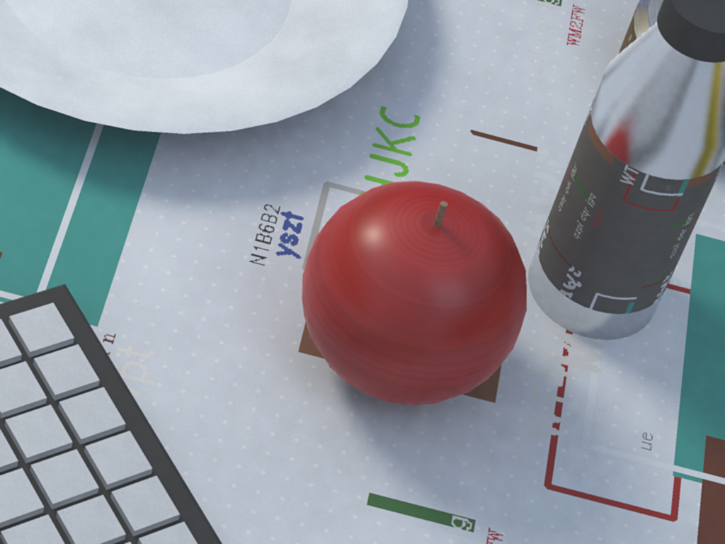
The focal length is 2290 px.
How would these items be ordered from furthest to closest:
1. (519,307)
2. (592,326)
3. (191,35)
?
(191,35) > (592,326) > (519,307)

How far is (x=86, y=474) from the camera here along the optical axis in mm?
724

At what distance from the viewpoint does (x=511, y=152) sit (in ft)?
2.884

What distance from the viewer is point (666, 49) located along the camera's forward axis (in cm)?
74.0

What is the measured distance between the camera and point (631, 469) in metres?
0.790

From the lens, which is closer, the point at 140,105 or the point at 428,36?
the point at 140,105

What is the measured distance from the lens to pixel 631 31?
2.948 feet

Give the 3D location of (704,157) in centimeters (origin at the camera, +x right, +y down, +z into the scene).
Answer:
(11.3, -3.8, 75.7)

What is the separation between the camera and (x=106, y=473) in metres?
0.726

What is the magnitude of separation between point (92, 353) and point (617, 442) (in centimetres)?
18.5

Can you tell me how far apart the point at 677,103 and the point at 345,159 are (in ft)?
0.522

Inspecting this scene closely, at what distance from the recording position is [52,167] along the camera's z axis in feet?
2.718

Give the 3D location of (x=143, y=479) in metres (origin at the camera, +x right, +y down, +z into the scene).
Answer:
(-0.070, 0.066, 0.731)

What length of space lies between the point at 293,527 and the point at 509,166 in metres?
0.193

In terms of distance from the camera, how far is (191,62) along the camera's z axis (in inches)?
34.29

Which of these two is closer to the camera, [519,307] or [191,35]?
[519,307]

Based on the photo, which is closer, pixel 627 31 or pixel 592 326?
pixel 592 326

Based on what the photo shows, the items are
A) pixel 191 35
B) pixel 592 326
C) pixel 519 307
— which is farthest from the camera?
pixel 191 35

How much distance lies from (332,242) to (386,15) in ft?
0.520

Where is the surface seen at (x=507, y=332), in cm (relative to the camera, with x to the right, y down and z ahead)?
(4.8, 2.0, 75.7)

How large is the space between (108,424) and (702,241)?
0.835 ft

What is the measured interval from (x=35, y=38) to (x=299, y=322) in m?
0.157

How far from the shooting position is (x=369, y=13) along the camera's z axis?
2.918 ft
